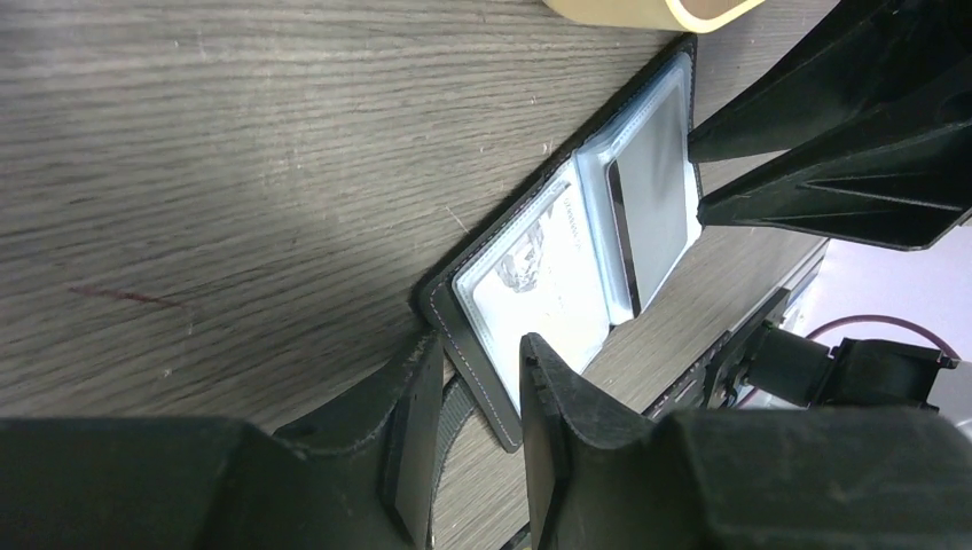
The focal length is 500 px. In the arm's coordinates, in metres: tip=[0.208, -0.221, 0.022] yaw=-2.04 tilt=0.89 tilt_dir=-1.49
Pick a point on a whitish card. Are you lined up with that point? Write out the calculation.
Whitish card: pixel (539, 285)
Spot straight below the gripper: (463, 330)
Gap right in the picture: about 0.034 m
Gap up in the picture: about 0.004 m
Picture right, in the arm's axes = (cos(yaw), sin(yaw)) = (cos(-2.04), sin(-2.04)) = (-0.452, -0.892)
Picture up, in the arm's axes = (-sin(yaw), cos(yaw)) = (0.892, -0.452)
Move = gap right * picture right + gap up * picture up = 0.034 * (-0.452, -0.892) + 0.004 * (0.892, -0.452) = (-0.012, -0.032) m
New position = tip + move = (0.208, -0.221) + (-0.012, -0.032) = (0.196, -0.253) m
Distance to move = sqrt((-0.012)^2 + (-0.032)^2) = 0.034 m
Lined up (within 0.02 m)? 0.034 >= 0.02, so no
